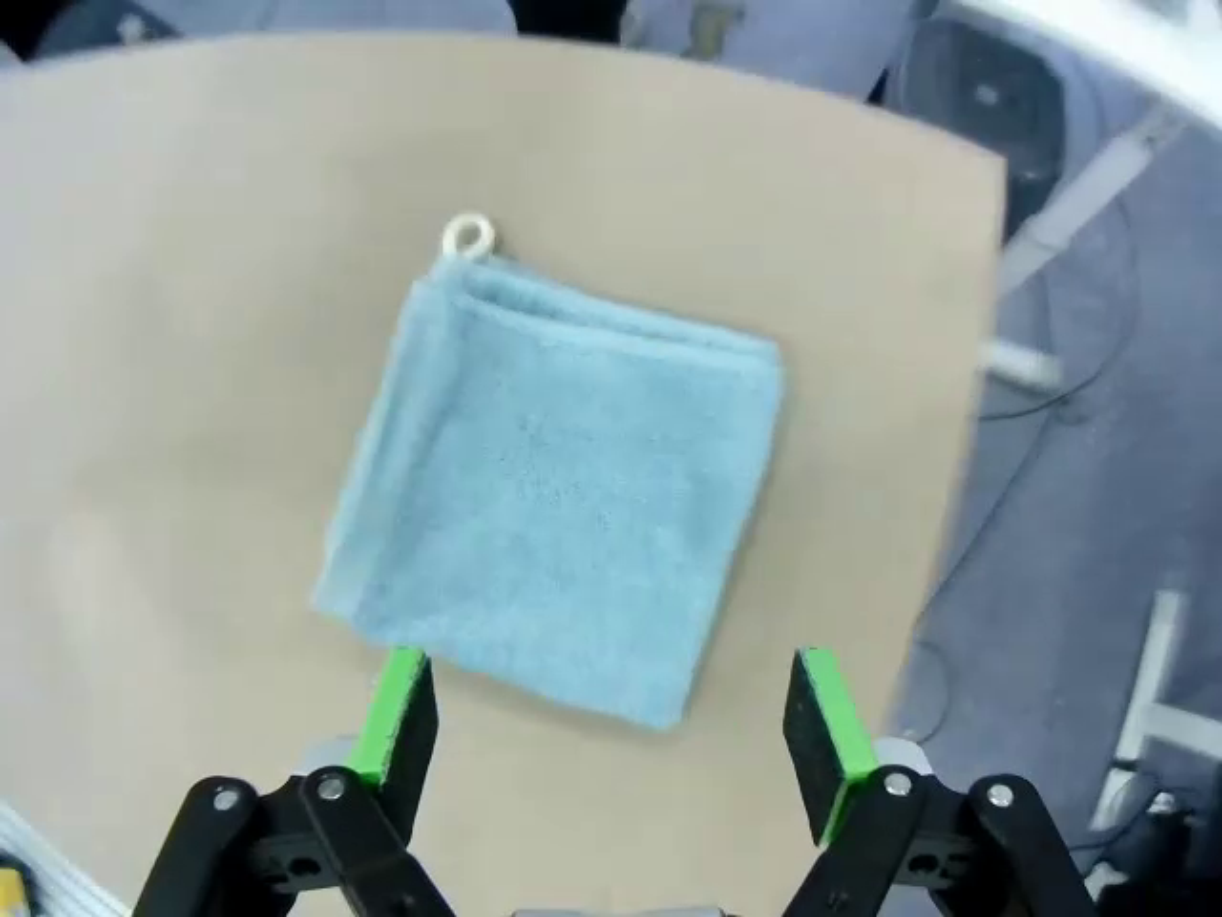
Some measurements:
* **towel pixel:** (552, 490)
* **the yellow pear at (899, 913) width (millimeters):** can't see any yellow pear
